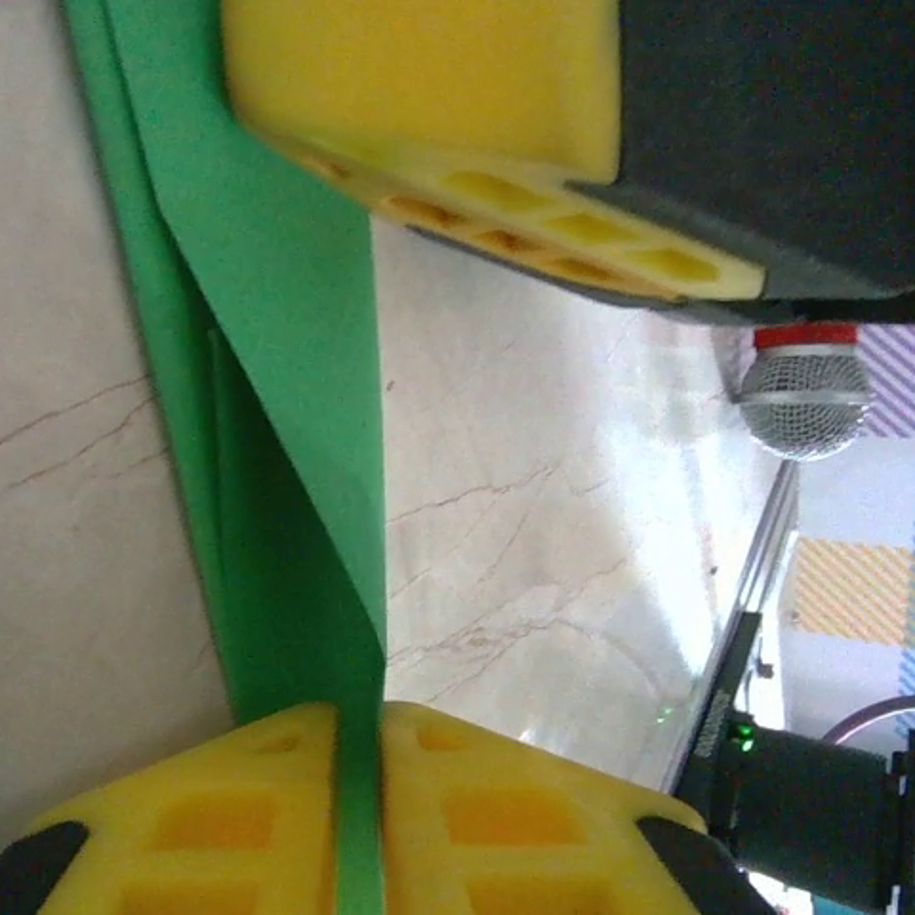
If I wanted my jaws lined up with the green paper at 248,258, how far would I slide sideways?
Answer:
Left by 1 centimeter.
